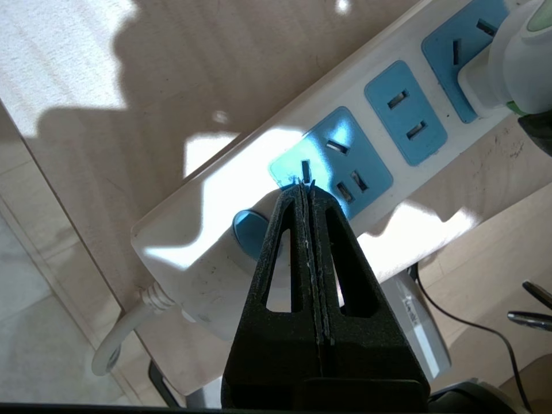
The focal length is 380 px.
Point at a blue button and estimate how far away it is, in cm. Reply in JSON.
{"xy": [247, 230], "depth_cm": 13.5}
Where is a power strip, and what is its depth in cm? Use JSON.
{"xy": [226, 190], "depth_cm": 13.5}
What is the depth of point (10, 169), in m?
0.77
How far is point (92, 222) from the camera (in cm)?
15.5
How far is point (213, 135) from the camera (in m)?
0.17
